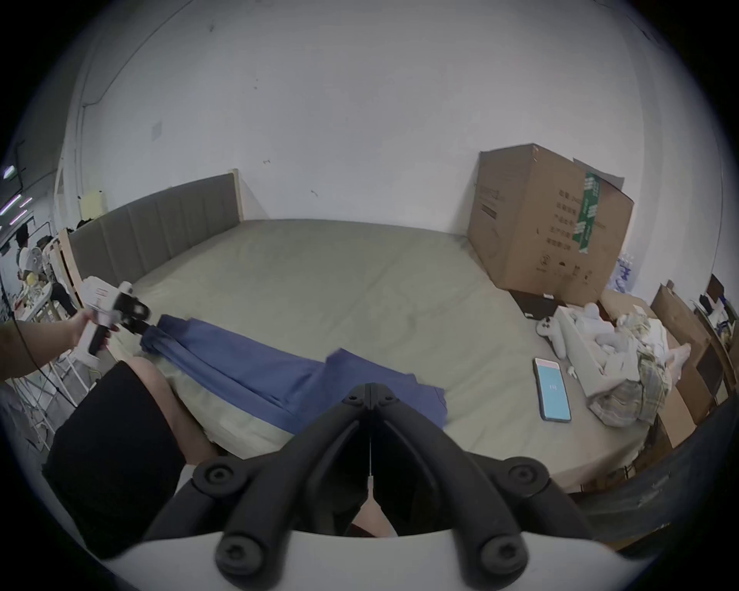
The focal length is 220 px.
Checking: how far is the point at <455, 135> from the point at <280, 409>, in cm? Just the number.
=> 133.7
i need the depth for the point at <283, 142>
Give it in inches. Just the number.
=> 41.9
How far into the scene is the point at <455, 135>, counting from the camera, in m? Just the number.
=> 0.902
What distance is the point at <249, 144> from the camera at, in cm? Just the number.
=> 107.8
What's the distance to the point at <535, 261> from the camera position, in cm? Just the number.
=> 60.1
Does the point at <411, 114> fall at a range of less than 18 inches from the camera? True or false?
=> False.
